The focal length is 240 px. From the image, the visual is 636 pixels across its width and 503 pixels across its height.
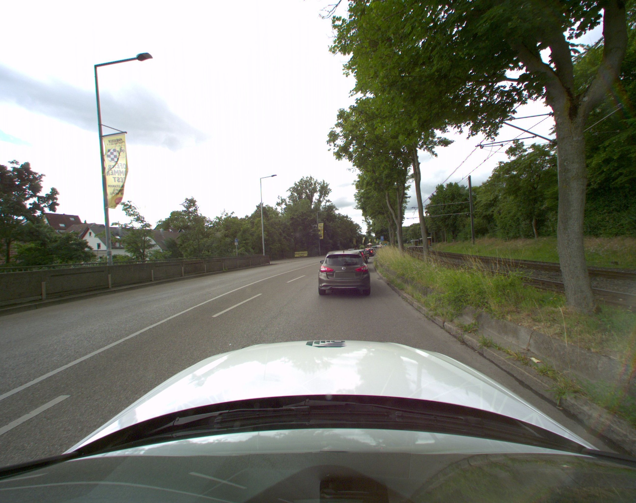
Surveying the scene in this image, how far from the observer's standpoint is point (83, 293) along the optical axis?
8450 millimetres

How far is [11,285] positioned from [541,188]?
3276 centimetres

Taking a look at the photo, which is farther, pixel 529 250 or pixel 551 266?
pixel 529 250

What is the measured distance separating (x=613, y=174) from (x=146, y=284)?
27322mm

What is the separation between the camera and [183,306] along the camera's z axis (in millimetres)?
6740

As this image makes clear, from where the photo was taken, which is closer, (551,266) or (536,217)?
(551,266)

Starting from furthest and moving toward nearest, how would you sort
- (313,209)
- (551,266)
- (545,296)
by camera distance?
(313,209) > (551,266) > (545,296)

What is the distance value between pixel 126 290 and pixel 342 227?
6722cm

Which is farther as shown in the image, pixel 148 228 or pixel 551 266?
pixel 148 228

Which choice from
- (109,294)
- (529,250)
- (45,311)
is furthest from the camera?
(529,250)

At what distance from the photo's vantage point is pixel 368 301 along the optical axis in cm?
703

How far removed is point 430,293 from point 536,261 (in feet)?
56.1

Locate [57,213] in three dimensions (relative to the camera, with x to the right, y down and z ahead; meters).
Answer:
(-15.84, -2.17, 14.22)

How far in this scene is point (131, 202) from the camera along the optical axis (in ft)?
65.7

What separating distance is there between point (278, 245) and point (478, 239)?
3375 centimetres

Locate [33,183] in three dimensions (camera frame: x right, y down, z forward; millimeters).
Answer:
(-16386, -3722, 13470)

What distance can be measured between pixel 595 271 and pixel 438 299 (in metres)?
12.1

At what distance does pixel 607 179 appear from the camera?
16.3 metres

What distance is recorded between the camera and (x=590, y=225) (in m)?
17.8

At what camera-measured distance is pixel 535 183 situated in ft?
78.5

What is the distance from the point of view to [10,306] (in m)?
6.44

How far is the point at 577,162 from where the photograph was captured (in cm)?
354

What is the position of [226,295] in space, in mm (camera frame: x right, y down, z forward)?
(-3353, 1566, 8317)
